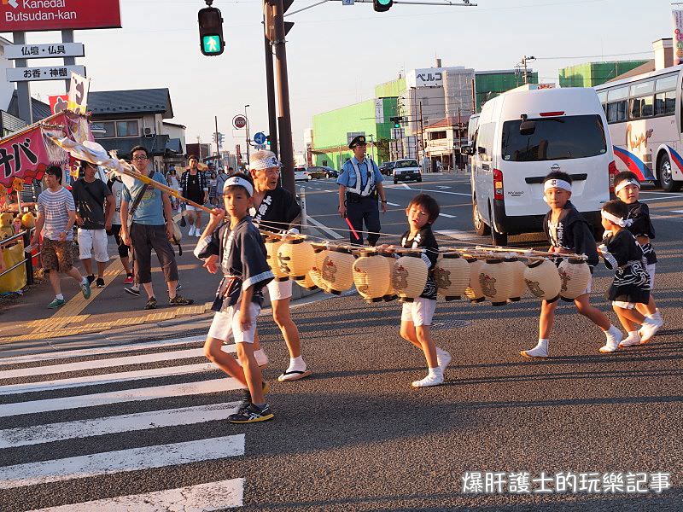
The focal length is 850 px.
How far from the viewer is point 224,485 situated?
4.63 meters

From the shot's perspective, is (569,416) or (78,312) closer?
(569,416)

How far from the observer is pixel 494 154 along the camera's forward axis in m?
14.8

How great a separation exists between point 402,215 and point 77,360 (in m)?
18.1

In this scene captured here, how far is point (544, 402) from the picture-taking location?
230 inches

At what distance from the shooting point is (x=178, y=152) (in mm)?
67812

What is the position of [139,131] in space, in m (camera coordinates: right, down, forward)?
(-15.00, -9.23, 63.03)

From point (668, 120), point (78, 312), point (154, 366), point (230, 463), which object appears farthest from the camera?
point (668, 120)

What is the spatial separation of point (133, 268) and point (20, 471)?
7995 millimetres

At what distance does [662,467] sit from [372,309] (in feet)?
19.0

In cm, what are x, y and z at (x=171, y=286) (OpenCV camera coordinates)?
(-230, 41, 1147)

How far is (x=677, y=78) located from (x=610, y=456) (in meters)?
24.6

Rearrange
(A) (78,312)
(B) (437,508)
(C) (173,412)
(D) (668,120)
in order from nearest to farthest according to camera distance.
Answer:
(B) (437,508) < (C) (173,412) < (A) (78,312) < (D) (668,120)

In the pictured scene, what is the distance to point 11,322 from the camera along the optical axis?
11203 millimetres

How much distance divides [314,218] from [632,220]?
20.8 m

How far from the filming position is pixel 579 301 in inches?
281

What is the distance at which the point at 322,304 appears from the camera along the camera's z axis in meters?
10.9

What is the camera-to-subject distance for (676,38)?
64.7 metres

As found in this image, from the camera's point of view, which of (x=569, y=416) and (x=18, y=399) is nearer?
(x=569, y=416)

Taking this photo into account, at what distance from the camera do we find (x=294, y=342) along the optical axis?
7.00 meters

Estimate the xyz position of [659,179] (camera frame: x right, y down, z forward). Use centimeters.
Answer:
(1071, -257, 2858)

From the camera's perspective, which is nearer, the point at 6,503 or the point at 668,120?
the point at 6,503

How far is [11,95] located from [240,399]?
131 ft
